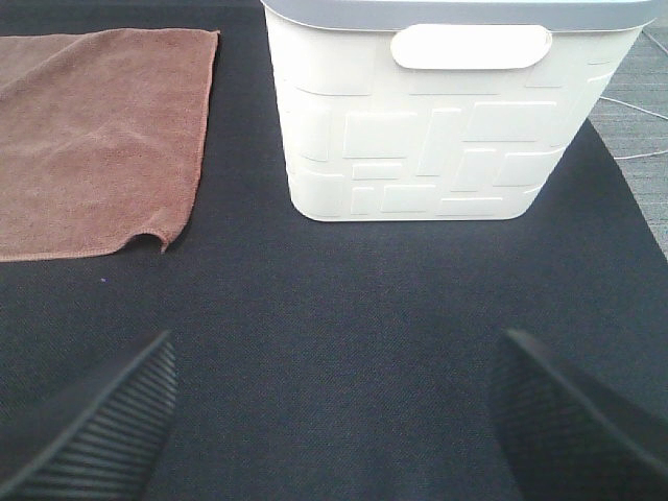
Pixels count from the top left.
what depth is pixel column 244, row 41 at 620 millimetres.
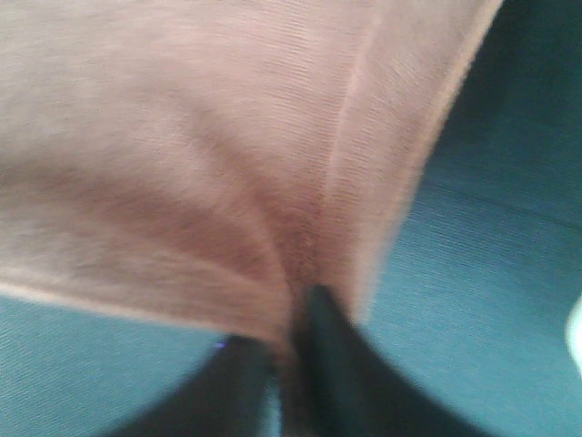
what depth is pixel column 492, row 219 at 199 millimetres.
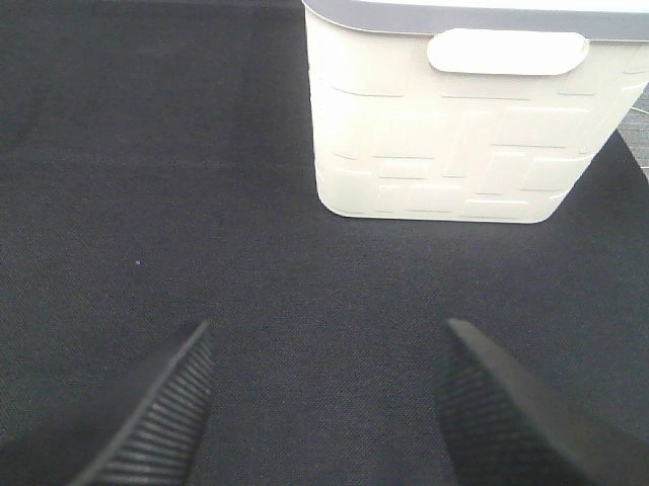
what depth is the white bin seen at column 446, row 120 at 345 millimetres.
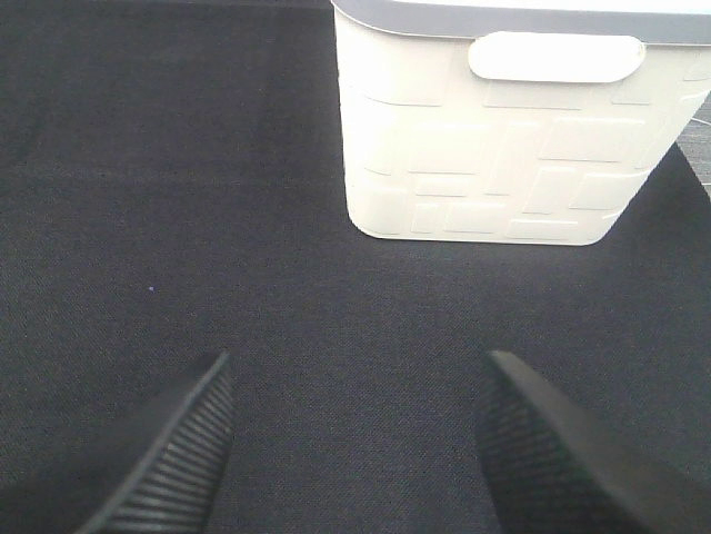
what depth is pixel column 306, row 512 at 319 millimetres.
